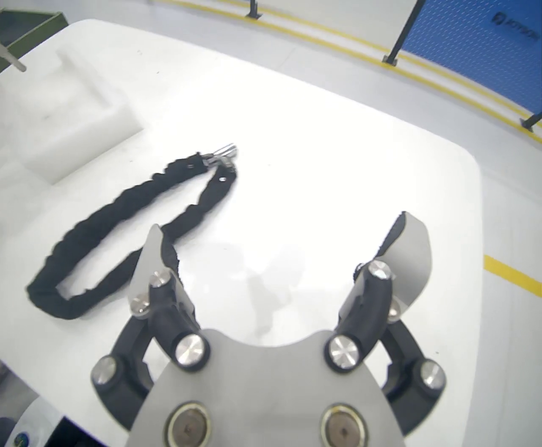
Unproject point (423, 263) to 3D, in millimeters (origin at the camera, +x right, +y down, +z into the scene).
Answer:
(58, 17, 74)

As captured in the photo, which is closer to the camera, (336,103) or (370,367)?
(370,367)

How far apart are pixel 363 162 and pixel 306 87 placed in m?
0.20

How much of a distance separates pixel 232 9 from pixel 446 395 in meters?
3.11

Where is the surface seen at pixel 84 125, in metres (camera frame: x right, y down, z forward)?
(-0.250, -0.124, 0.260)

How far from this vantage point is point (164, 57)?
40.2 centimetres

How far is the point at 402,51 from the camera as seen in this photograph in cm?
178.5

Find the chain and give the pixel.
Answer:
(114, 213)

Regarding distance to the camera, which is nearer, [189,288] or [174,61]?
[189,288]

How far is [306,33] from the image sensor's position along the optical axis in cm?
191.4

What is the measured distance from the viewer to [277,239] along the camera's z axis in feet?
0.88

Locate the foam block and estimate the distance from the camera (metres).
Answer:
(63, 114), 0.305 metres

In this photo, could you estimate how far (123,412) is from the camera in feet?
0.18

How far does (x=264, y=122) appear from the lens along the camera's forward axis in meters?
0.35

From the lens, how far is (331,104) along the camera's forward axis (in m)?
0.38

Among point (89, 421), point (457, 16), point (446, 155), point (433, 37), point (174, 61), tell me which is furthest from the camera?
point (433, 37)

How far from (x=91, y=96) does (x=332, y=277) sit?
48.8 centimetres

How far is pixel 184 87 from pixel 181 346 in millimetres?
438

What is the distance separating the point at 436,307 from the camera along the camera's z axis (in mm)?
248
